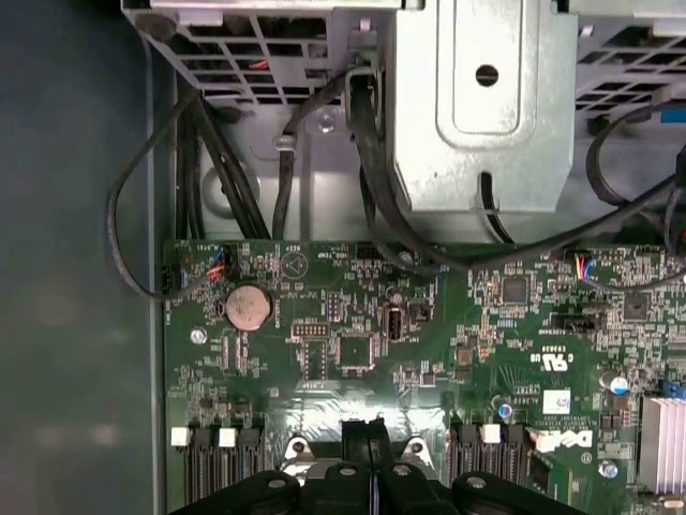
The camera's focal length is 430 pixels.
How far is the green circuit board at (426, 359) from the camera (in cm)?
20.4
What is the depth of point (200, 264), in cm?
19.4
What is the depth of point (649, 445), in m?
0.196
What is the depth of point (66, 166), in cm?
12.9
